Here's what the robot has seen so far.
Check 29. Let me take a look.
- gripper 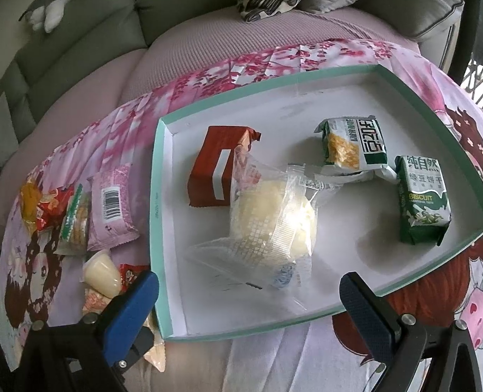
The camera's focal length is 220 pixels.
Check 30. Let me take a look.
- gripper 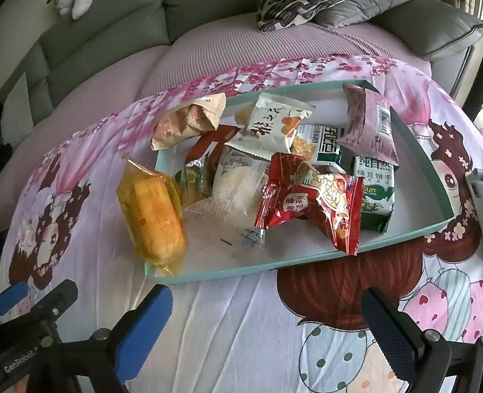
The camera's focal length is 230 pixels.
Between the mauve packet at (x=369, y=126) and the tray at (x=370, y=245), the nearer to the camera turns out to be the tray.
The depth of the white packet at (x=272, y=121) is twenty-two centimetres.
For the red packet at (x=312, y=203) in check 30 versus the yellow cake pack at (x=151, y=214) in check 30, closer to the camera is the red packet.
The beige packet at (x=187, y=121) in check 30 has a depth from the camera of twenty-five centimetres.
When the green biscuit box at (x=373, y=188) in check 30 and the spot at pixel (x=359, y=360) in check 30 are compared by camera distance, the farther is the green biscuit box at (x=373, y=188) in check 30.
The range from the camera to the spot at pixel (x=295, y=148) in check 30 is twenty-two centimetres.
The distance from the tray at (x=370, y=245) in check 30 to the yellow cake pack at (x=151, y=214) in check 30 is eighteen centimetres.
